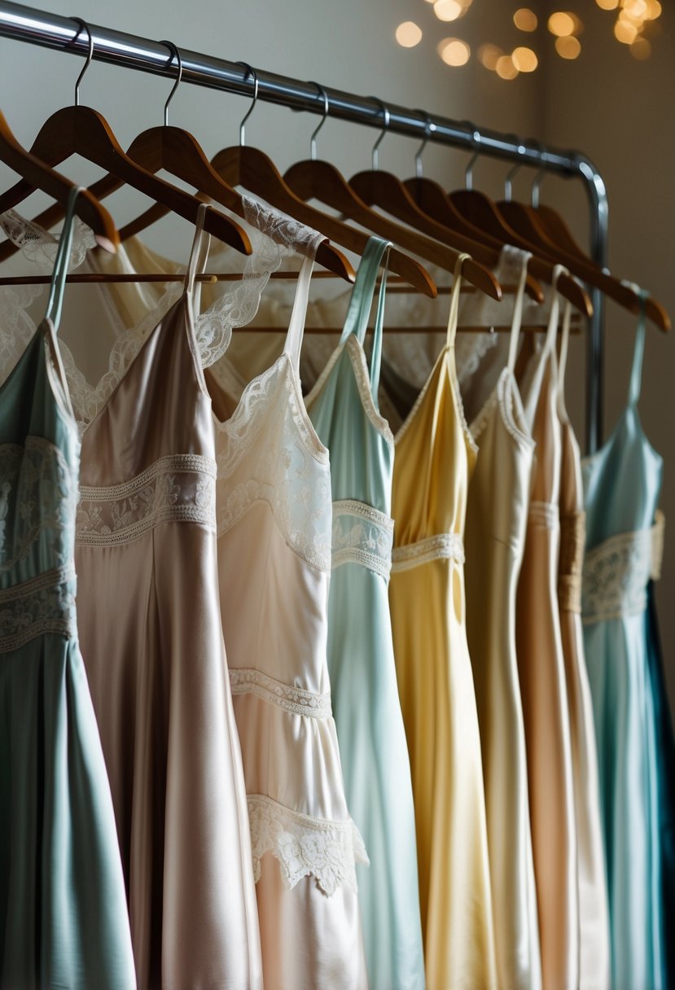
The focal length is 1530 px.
Please report the distance between the lens and the wooden hanger @ (290,203). [metres]

1.31 meters

how long the hanger hook @ (89,54) is? [metres]

0.07 meters

Range to the embroidered lace band @ (148,501)? [metres]

1.14 meters

